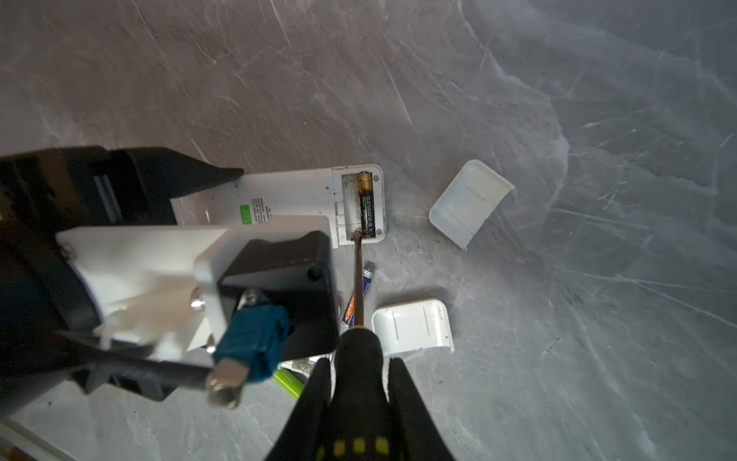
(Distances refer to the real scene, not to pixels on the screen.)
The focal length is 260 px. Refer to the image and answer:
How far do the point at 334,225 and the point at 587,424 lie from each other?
0.22 m

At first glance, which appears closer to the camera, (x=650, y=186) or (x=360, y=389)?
(x=360, y=389)

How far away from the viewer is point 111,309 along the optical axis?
9.1cm

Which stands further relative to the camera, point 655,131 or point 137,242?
point 655,131

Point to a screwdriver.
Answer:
(359, 275)

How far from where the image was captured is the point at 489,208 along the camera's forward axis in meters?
0.19

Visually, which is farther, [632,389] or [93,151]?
[632,389]

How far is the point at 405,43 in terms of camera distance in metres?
0.21

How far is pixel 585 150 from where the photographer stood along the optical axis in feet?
0.62

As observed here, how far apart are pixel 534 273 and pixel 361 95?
18.5cm

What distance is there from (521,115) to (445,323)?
157 millimetres

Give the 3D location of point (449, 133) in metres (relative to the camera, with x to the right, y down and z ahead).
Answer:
(0.070, -0.066, 0.202)

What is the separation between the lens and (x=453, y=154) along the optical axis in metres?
0.20

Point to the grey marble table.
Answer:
(559, 120)

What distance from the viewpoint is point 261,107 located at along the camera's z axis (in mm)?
221

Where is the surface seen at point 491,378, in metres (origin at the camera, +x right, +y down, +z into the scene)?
(0.096, 0.106, 0.188)

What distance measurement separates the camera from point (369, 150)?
0.683 ft

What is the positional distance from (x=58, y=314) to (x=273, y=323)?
0.08 m

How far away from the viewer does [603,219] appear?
186 millimetres
